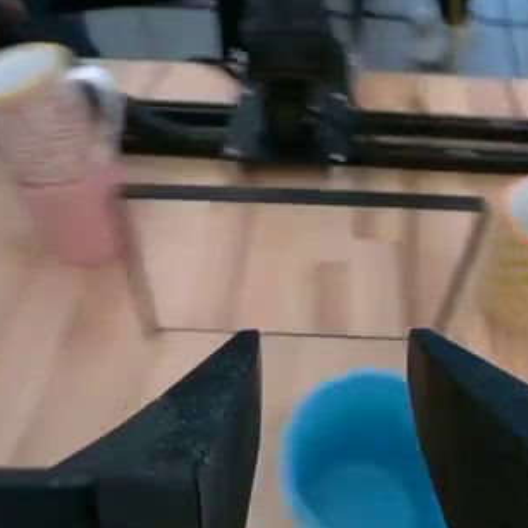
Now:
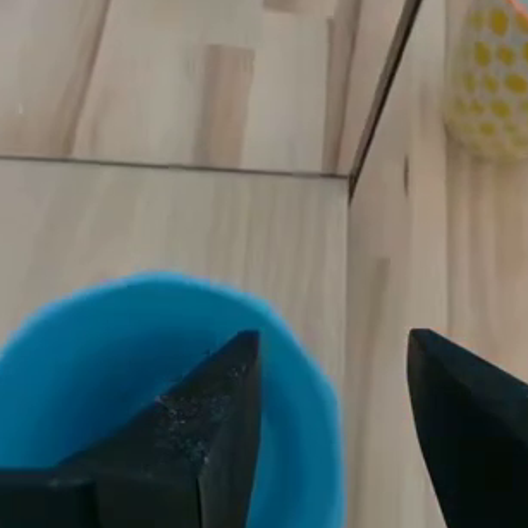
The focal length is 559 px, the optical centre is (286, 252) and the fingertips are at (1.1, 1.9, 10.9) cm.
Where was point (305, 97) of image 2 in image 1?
[385, 290]
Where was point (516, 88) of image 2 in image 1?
out of view
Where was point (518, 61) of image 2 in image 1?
[527, 266]
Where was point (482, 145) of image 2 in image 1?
[511, 321]
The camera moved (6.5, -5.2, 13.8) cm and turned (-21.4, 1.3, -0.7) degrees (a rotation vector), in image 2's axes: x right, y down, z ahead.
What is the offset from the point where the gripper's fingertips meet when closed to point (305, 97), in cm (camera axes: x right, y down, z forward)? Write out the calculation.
Match in image 1: (385, 290)
Lens distortion: small
Corrected for the turn = (385, 290) rotated by (21.4, -1.3, 0.7) degrees = (377, 77)
Disparity in x = 377 - 305 = 72 px
Pixels from centre = 377 - 286 = 91 px
Depth = (focal length × move right - pixels from centre × move ahead) / disparity = (559 × 6.5 - 91 × 13.8) / 72 = (3633.5 - 1255.8) / 72 = 2377.7 / 72 = 33.0 cm
Right of the camera = (x - centre x) × depth / focal length = (305 - 286) × 33.0 / 559 = 1.1 cm
Down from the camera = (y - centre y) × depth / focal length = (97 - 252) × 33.0 / 559 = -9.2 cm
From the fingertips = (right, down, depth) - fingertips = (1.1, -9.2, 33.0) - (1.1, 1.9, 10.9) = (0.0, -11.1, 22.1) cm
Between the fingers? no
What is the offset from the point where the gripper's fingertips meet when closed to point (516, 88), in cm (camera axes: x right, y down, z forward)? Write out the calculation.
Match in image 1: out of view, so can't triangulate
Estimated depth ≈ 24.5 cm
Right of the camera ≈ 10.2 cm
Down from the camera ≈ -7.3 cm
From the fingertips = (right, down, depth) - fingertips = (10.2, -7.3, 24.5) - (1.1, 1.9, 10.9) = (9.1, -9.2, 13.6) cm
Between the fingers? no
